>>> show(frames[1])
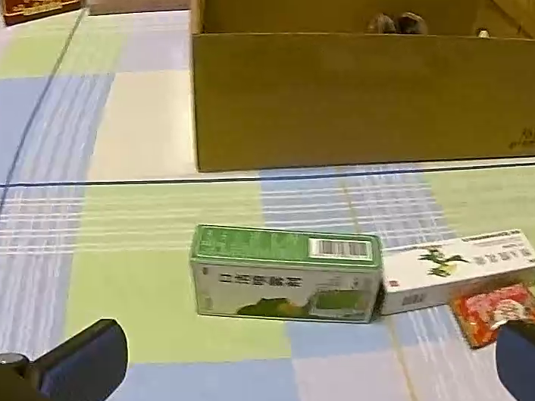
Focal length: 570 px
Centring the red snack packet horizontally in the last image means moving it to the left.
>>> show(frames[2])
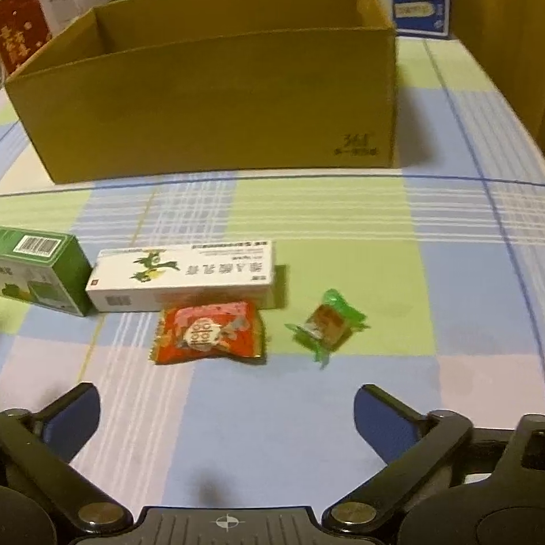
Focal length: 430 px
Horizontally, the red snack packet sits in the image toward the left.
